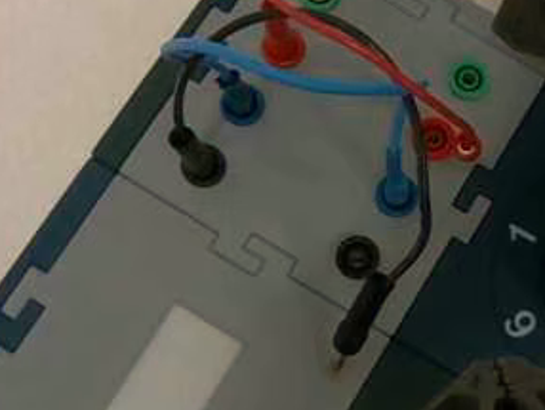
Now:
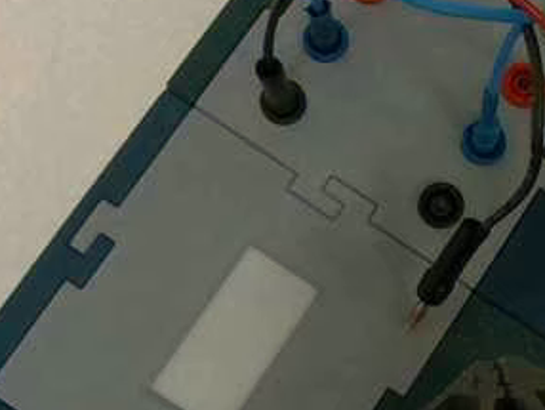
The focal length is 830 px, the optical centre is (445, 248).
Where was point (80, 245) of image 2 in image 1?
[11, 310]
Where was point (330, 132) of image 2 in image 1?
[249, 192]
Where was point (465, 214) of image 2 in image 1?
[378, 266]
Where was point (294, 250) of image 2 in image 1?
[218, 307]
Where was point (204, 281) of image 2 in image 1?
[132, 340]
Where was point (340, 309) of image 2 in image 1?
[263, 362]
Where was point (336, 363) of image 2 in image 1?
out of view
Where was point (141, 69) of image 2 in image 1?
[80, 132]
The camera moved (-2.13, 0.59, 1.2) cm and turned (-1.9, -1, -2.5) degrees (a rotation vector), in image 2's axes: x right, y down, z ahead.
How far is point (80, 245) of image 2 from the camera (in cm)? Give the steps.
Same point in image 1: (11, 310)
Lens distortion: small
Corrected for the turn = (11, 310) rotated by (1.9, 1, 2.5) degrees = (28, 263)
Disparity in x = 28 − 80 = -52 px
Pixels from centre = 28 − 445 = -417 px
Depth = (focal length × move right − pixels from centre × move ahead) / disparity = (830 × (-2.13) − (-417) × 1.2) / (-52) = (-1767.9 − (-500.4)) / (-52) = -1267.5 / (-52) = 24.4 cm
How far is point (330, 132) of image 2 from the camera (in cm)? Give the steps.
Same point in image 1: (249, 192)
Lens distortion: small
Corrected for the turn = (249, 192) rotated by (1.9, 1, 2.5) degrees = (267, 156)
Disparity in x = 267 − 330 = -63 px
Pixels from centre = 267 − 445 = -178 px
Depth = (focal length × move right − pixels from centre × move ahead) / disparity = (830 × (-2.13) − (-178) × 1.2) / (-63) = (-1767.9 − (-213.6)) / (-63) = -1554.3 / (-63) = 24.7 cm
